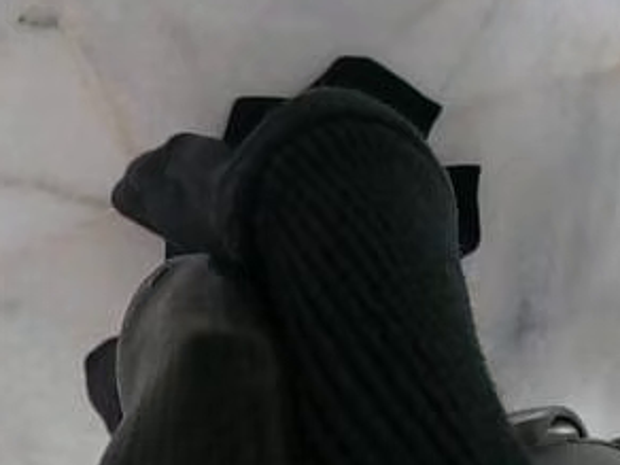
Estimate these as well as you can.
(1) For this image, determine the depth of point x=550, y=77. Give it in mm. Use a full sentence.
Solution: Measured from the camera, point x=550, y=77 is 631 millimeters away.
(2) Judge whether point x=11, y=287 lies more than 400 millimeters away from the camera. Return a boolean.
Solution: true
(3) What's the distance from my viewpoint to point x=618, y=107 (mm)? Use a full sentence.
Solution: The estimated depth of point x=618, y=107 from the camera is 633 millimeters.
